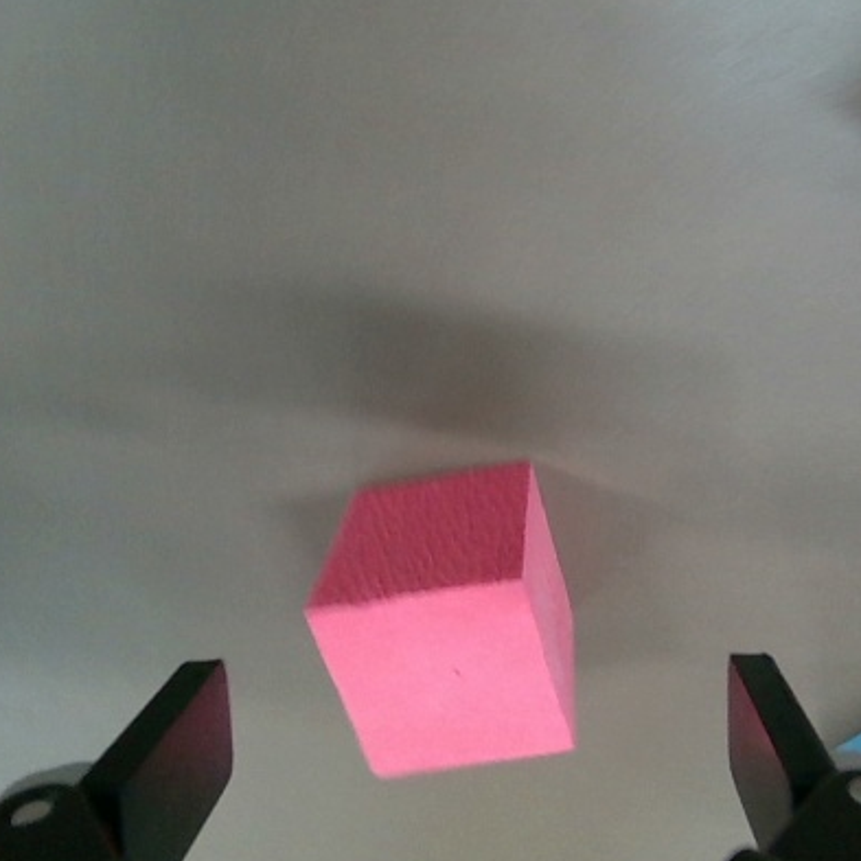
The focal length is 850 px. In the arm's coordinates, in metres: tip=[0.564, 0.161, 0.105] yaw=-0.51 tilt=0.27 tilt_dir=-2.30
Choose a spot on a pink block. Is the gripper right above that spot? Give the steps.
Pink block: pixel (439, 621)
Going straight down, the gripper lands at: (518, 423)
Gap right in the picture ≈ -0.017 m
Gap up in the picture ≈ -0.030 m
Picture right, in the arm's axes = (cos(yaw), sin(yaw)) = (cos(-0.51), sin(-0.51)) = (0.873, -0.488)
Picture up, in the arm's axes = (-sin(yaw), cos(yaw)) = (0.488, 0.873)
Move = gap right × picture right + gap up × picture up = -0.017 × (0.873, -0.488) + (-0.030) × (0.488, 0.873) = (-0.029, -0.018) m
Goal = tip + move = (0.564, 0.161) + (-0.029, -0.018) = (0.535, 0.143) m
Distance to move = √((-0.029)² + (-0.018)²) = 0.034 m
Lined up (within 0.02 m)? 0.034 ≥ 0.02, so no
